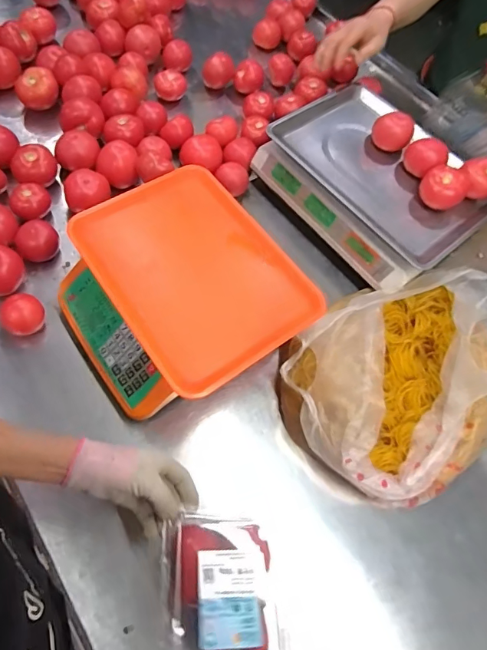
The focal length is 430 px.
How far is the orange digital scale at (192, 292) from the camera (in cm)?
60.1
